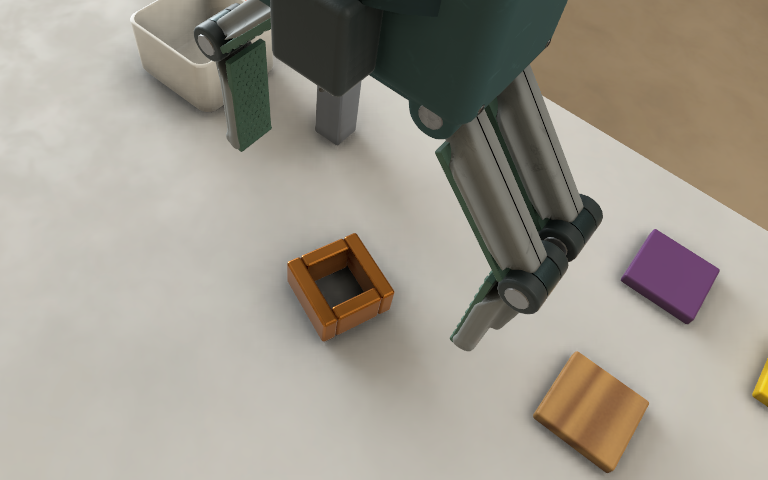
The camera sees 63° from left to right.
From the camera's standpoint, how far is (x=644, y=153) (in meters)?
1.833

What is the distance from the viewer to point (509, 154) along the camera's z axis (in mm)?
261

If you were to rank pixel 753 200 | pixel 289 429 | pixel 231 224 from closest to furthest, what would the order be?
pixel 289 429 < pixel 231 224 < pixel 753 200

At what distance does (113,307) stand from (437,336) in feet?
0.688

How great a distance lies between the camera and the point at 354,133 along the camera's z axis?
0.503 meters

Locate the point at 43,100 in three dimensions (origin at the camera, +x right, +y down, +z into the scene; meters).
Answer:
(-0.262, -0.107, 0.483)

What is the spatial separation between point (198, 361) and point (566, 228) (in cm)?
24.0

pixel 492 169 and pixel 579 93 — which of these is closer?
pixel 492 169

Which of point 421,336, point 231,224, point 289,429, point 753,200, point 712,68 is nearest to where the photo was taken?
point 289,429

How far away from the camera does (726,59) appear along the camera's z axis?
83.29 inches

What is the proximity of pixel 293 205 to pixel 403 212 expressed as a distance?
81mm

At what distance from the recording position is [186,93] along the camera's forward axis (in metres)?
0.487

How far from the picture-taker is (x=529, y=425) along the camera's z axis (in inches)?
15.44

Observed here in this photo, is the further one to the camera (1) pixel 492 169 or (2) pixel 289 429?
(2) pixel 289 429

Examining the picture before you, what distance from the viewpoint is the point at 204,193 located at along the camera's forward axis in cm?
45.5

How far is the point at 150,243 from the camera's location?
428mm

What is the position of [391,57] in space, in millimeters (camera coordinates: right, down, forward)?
(3, -62, 213)

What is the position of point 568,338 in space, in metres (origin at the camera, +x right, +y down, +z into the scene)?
(0.126, 0.067, 0.428)

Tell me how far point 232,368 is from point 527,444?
0.188 metres

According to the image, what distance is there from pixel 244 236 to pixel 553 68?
1754 millimetres

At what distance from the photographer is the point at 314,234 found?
0.448 metres

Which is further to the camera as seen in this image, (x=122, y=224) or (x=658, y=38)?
(x=658, y=38)

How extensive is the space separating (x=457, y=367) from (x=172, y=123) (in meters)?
0.285
